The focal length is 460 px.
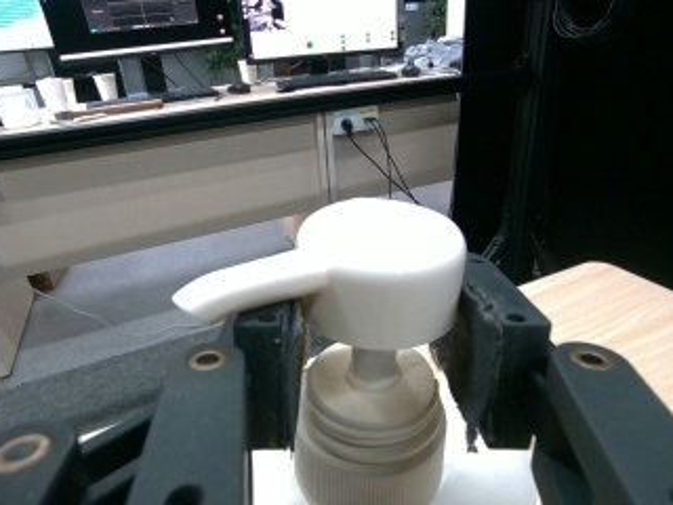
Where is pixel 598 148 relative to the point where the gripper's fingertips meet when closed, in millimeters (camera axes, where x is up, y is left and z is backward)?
(285, -688, -1099)

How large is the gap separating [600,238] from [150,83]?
163.8cm

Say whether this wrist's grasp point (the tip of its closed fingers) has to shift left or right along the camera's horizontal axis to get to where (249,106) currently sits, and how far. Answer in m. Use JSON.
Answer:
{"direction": "left", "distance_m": 0.199}

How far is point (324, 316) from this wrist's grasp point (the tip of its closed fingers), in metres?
0.032

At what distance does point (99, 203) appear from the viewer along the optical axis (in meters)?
1.408

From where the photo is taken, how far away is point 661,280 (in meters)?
1.161

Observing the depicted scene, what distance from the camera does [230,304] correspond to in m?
0.074

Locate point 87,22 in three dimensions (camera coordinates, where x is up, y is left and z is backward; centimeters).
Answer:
(75.8, 82.0, -148.8)

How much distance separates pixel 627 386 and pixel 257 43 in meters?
1.799

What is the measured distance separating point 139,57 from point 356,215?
5.894 feet

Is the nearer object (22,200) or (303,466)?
(303,466)

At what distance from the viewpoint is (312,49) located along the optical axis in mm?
1716

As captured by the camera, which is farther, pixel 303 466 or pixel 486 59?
pixel 486 59

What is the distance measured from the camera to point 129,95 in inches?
67.47

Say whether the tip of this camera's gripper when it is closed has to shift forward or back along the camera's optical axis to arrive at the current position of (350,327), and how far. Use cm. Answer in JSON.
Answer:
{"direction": "back", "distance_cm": 3.1}

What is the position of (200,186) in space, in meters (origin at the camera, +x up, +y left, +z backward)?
(0.218, 0.449, -1.506)

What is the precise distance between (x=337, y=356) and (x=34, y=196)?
1522 millimetres

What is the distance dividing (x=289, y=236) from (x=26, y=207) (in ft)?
3.882

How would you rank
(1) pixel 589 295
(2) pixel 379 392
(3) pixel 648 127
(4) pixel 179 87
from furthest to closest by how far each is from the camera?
(4) pixel 179 87 > (3) pixel 648 127 > (1) pixel 589 295 > (2) pixel 379 392

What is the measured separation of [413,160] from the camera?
1.754 meters

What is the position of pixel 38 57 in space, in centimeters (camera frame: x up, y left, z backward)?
(153.7, 235.2, -356.9)

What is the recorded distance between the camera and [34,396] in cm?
139.9

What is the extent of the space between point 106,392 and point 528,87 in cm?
153.7

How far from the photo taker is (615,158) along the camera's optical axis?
1177mm

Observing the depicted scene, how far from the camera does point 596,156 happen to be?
1223 mm

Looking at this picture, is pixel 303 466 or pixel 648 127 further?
pixel 648 127

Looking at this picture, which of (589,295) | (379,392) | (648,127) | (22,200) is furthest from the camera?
(22,200)
